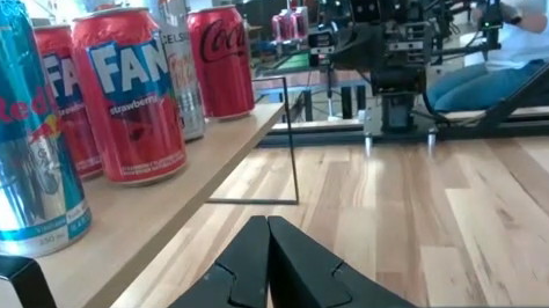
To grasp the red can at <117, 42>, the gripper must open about 0.060 m.
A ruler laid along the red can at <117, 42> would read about 0.116 m.
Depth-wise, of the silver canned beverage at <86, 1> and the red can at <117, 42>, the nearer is the red can.
